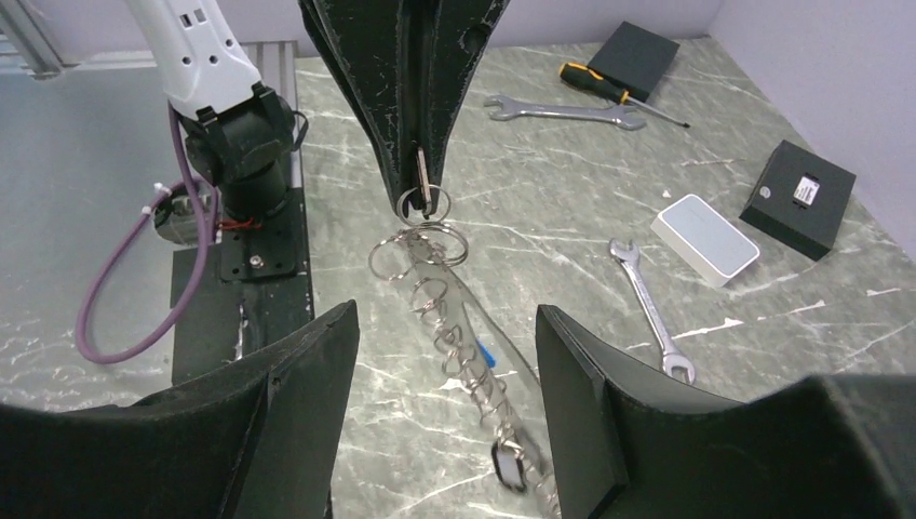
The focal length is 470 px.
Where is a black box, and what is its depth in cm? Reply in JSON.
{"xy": [803, 189], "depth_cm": 58.4}
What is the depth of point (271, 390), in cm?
8.3
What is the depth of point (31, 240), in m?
0.46
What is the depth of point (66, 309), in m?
0.42
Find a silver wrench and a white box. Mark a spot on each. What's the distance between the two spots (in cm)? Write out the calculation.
Silver wrench: at (624, 253), depth ≈ 52.5 cm
White box: at (704, 238), depth ≈ 52.7 cm
Gap in the image plane ≈ 9.3 cm
Depth gap = 52.7 − 52.5 = 0.2 cm
Distance = √(gap in the image plane² + depth gap²) = √(9.3² + 0.2²) = 9.3 cm
